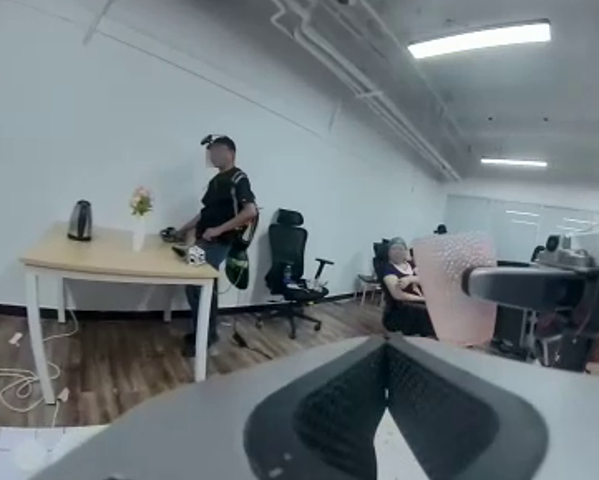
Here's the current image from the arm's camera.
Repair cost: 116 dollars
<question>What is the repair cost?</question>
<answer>The repair cost is 116 dollars.</answer>
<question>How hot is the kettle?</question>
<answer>I can't tell its temperature from the photo.</answer>
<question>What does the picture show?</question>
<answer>A person in dark clothes and headgear stands by a wooden table with a kettle and a vase of flowers, while another person sits farther back in the room, seen past a gripper.</answer>
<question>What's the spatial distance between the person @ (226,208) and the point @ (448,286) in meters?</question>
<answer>1.84 m</answer>
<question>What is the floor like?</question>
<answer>Brown wood-look planks</answer>
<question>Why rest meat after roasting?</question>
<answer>Resting lets the juices settle so the meat stays moist when cut.</answer>
